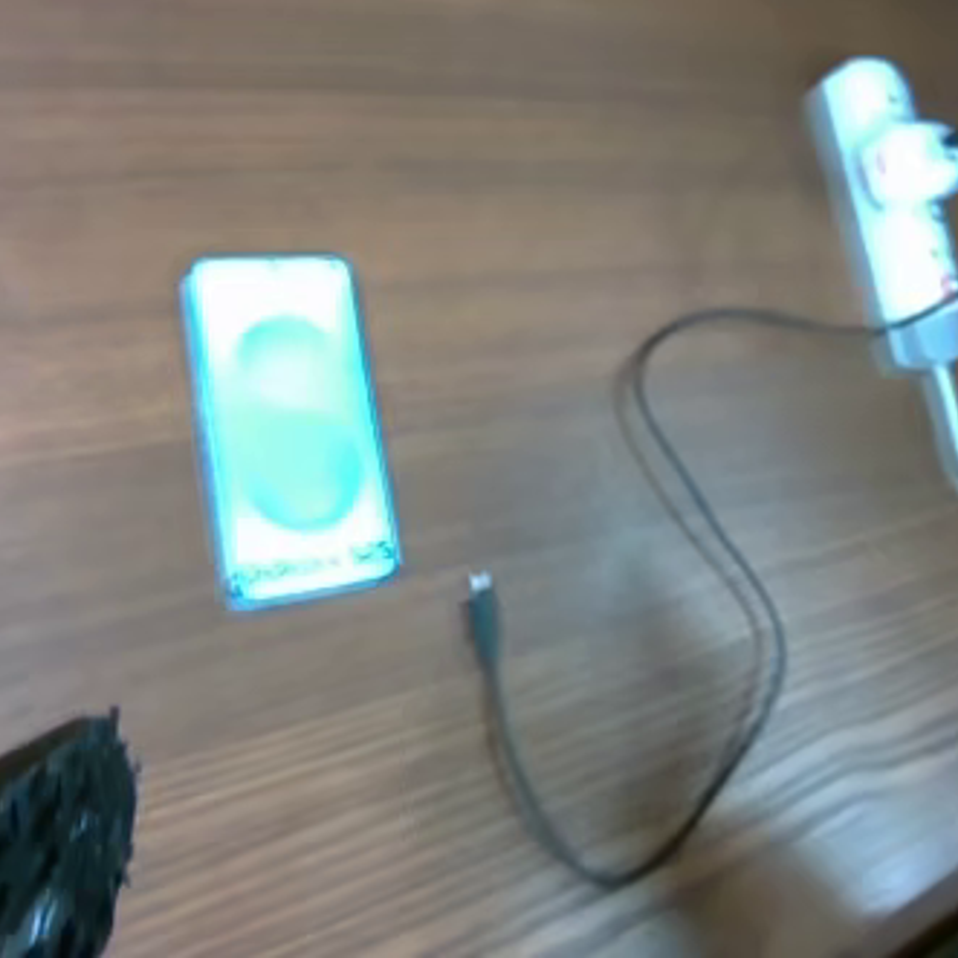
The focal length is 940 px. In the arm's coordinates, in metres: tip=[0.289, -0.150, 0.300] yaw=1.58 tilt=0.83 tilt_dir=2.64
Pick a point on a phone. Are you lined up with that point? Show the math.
Phone: at (285, 406)
Going straight down, the gripper lands at: (194, 694)
Error right in the picture ≈ 0.023 m
Error up in the picture ≈ 0.119 m
Picture right, in the arm's axes = (cos(yaw), sin(yaw)) = (cos(1.58), sin(1.58)) = (-0.009, 1.000)
Picture up, in the arm's axes = (-sin(yaw), cos(yaw)) = (-1.000, -0.009)
Move = error right × picture right + error up × picture up = 0.023 × (-0.009, 1.000) + 0.119 × (-1.000, -0.009) = (-0.119, 0.022) m
Target = tip + move = (0.289, -0.150) + (-0.119, 0.022) = (0.170, -0.128) m
Distance to move = √((-0.119)² + 0.022²) = 0.121 m
Lined up (within 0.02 m)? 0.121 ≥ 0.02, so no
